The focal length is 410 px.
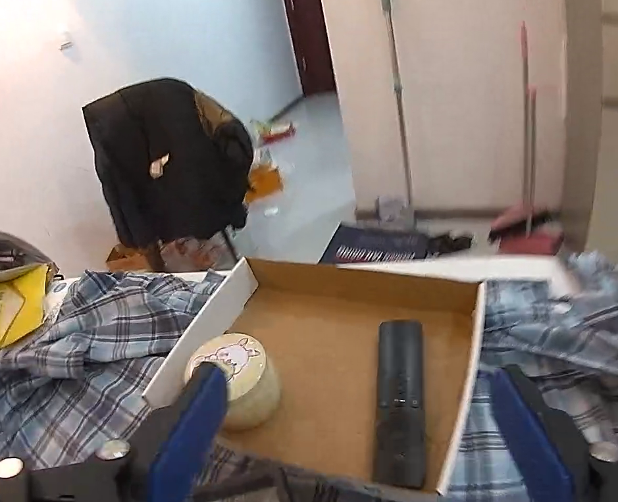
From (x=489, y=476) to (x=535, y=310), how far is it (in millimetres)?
154

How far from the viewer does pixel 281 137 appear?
3.265 meters

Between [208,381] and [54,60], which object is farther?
[54,60]

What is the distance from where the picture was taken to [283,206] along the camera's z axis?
2278 mm

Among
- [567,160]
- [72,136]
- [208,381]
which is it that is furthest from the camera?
[72,136]

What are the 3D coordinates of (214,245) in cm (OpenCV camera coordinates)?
(-45.9, -2.7, 193.9)

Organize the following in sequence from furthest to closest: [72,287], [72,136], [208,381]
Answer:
[72,136] > [72,287] > [208,381]

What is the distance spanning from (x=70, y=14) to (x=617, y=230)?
262.1 cm

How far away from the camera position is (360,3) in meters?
1.363

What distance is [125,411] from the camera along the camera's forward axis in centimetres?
34.0

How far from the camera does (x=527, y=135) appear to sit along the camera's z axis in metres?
1.228

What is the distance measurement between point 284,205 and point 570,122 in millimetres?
1550

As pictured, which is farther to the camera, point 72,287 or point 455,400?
point 72,287

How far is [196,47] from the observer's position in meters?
2.628

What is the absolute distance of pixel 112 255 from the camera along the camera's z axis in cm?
188.7

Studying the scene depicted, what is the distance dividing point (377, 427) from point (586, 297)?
219 mm

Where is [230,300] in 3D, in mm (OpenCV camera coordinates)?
(-79, 49, 400)

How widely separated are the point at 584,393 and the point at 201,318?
33.7 cm

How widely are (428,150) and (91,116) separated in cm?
138.4

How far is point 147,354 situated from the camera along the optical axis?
39.7 cm

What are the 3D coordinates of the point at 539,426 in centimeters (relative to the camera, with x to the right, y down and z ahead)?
(5.0, 3.9, 7.3)

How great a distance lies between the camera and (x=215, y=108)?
4.725 feet

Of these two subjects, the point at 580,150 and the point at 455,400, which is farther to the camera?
the point at 580,150
